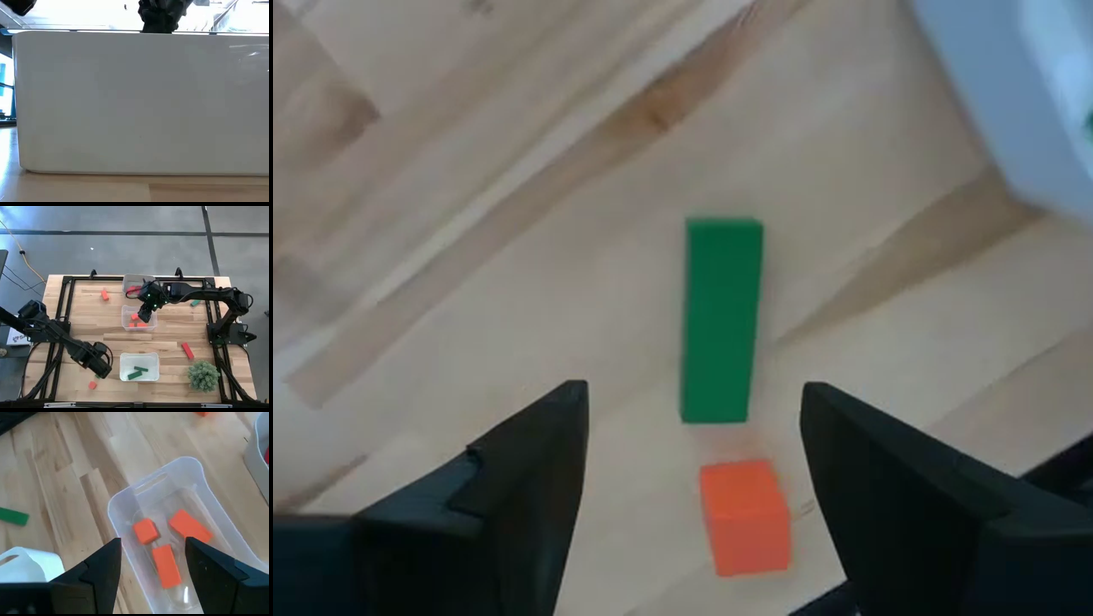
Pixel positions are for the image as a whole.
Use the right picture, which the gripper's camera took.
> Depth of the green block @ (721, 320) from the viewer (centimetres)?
Around 20.0 cm.
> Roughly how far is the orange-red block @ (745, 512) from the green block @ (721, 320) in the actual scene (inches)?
Around 2.9 in.
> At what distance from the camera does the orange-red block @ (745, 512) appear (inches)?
Around 8.2 in.
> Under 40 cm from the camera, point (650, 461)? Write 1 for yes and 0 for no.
1
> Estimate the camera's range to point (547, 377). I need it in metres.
Around 0.210 m.
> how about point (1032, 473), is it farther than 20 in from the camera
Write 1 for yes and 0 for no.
0
